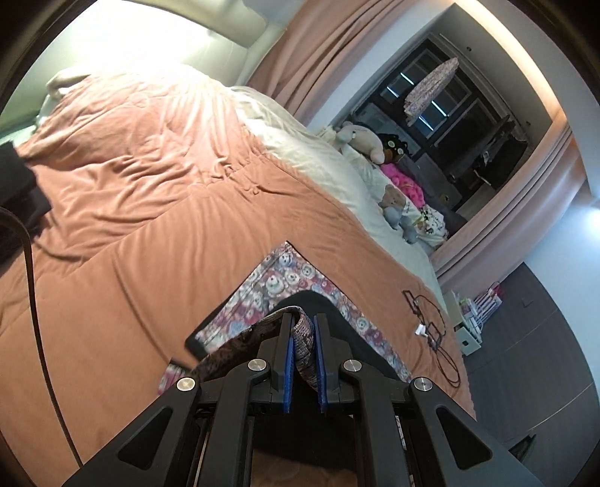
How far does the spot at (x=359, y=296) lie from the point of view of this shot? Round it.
56 cm
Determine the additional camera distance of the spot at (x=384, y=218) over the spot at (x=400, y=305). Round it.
59 cm
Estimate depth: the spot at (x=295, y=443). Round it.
24 cm
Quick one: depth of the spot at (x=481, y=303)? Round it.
137 cm
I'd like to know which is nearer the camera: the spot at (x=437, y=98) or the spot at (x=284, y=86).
The spot at (x=284, y=86)
